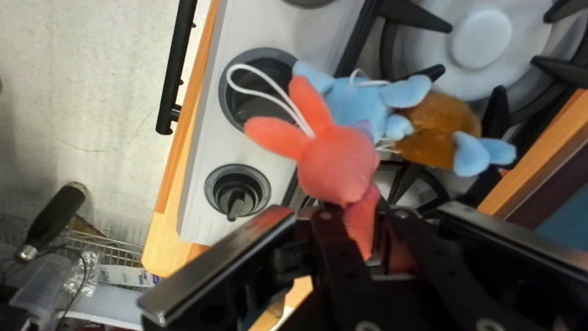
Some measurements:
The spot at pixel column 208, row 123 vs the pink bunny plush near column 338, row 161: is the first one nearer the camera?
no
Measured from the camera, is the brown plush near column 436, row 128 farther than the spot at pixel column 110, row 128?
no
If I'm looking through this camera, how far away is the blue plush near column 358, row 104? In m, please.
The blue plush near column 358, row 104 has a depth from the camera of 0.165 m.
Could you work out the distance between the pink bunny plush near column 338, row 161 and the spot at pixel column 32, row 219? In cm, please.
The segment joining the pink bunny plush near column 338, row 161 and the spot at pixel column 32, row 219 has a length of 120.1 cm.
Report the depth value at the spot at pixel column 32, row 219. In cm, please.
Seen from the camera, the spot at pixel column 32, row 219 lies at a depth of 101.7 cm.
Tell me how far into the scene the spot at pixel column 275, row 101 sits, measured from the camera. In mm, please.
Seen from the camera, the spot at pixel column 275, row 101 lies at a depth of 187 mm.
